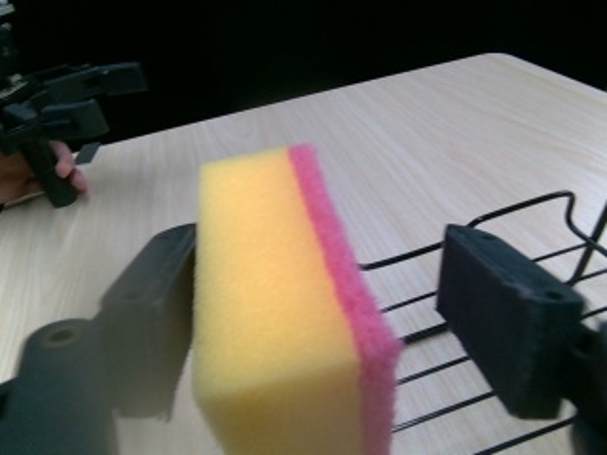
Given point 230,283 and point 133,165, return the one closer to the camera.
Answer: point 230,283
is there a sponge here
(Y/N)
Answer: Y
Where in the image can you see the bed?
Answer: not in this picture
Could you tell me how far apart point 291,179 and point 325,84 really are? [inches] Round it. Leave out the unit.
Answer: 31
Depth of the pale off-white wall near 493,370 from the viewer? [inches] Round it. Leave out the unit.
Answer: no pale off-white wall visible
